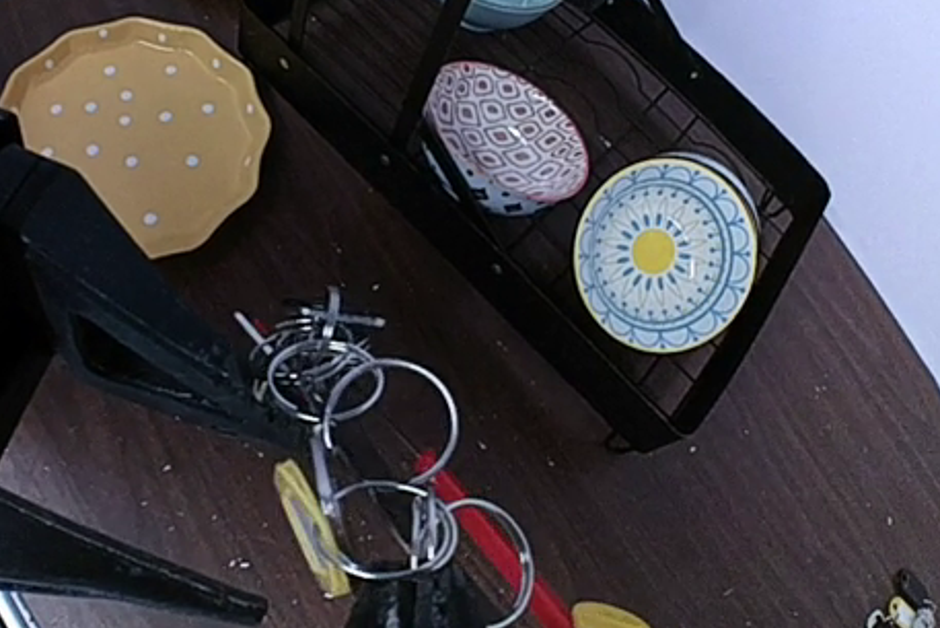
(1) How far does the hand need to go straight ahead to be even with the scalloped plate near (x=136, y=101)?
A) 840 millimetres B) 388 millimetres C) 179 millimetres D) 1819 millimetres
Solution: B) 388 millimetres
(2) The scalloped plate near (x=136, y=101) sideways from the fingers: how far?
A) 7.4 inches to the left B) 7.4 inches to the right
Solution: A) 7.4 inches to the left
